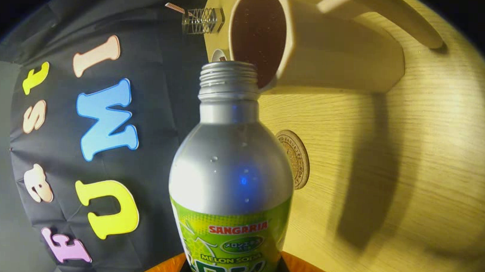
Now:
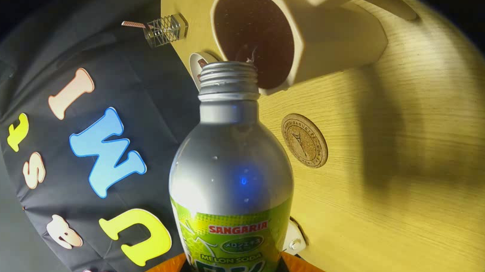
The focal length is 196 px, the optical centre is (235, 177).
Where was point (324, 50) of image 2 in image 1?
[316, 63]
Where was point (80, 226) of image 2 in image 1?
[56, 182]
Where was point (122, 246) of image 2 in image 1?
[89, 214]
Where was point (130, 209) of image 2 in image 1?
[109, 180]
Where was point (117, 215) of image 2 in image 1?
[95, 182]
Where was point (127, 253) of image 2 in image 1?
[92, 223]
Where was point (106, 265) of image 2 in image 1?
[67, 228]
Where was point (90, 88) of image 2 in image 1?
[115, 56]
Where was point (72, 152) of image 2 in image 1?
[75, 109]
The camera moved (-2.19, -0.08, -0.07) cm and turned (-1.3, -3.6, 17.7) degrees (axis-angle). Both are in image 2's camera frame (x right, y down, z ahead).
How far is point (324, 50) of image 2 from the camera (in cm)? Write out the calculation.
Match in image 1: (316, 63)
Lens distortion: too large to triangulate
Depth ≈ 6.7 cm
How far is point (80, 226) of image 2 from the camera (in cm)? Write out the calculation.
Match in image 1: (56, 182)
Lens distortion: too large to triangulate
Depth ≈ 74.6 cm
